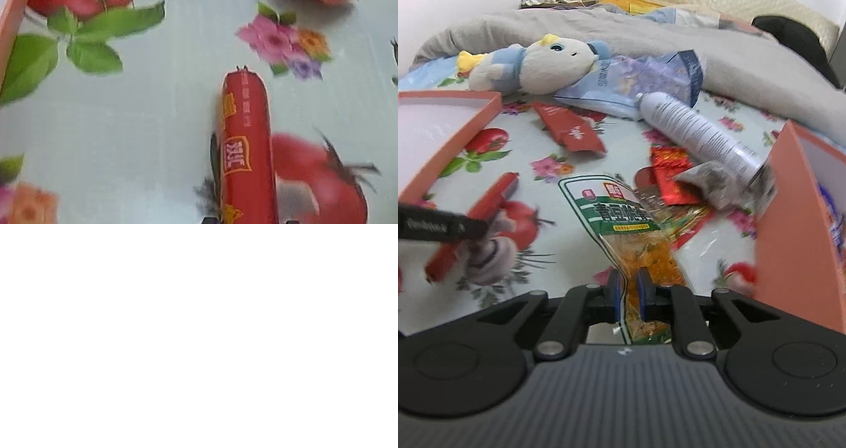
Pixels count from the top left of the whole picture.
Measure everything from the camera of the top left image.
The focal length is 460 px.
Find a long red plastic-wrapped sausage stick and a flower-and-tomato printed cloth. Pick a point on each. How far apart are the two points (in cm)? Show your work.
Long red plastic-wrapped sausage stick: pixel (248, 181), depth ≈ 16.0 cm
Flower-and-tomato printed cloth: pixel (155, 120), depth ≈ 19.9 cm
Gap across the image ≈ 4.6 cm
Depth gap = 19.9 - 16.0 = 3.9 cm
Distance = sqrt(gap across the image^2 + depth gap^2) = sqrt(4.6^2 + 3.9^2) = 6.0 cm
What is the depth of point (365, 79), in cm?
26.1
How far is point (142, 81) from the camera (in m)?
0.21
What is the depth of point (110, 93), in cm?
20.0
